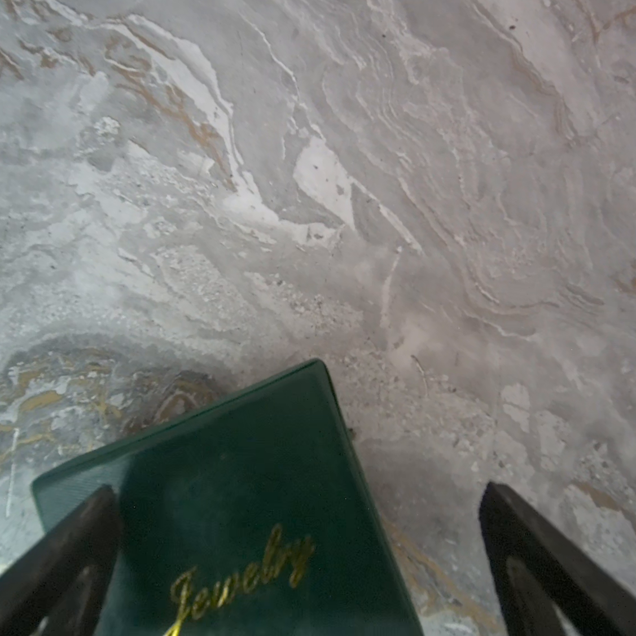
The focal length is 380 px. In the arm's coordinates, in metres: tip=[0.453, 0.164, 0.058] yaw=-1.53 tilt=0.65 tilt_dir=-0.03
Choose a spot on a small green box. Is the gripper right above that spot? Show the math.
Small green box: pixel (254, 545)
Spot straight below the gripper: (306, 495)
Error right in the picture ≈ -0.014 m
Error up in the picture ≈ -0.011 m
Picture right, in the arm's axes = (cos(yaw), sin(yaw)) = (cos(-1.53), sin(-1.53)) = (0.041, -0.999)
Picture up, in the arm's axes = (-sin(yaw), cos(yaw)) = (0.999, 0.041)
Move = error right × picture right + error up × picture up = -0.014 × (0.041, -0.999) + (-0.011) × (0.999, 0.041) = (-0.012, 0.014) m
New position = tip + move = (0.453, 0.164) + (-0.012, 0.014) = (0.441, 0.178) m
Length of the move = √((-0.012)² + 0.014²) = 0.018 m
Lined up (within 0.02 m)? 0.018 < 0.02, so yes
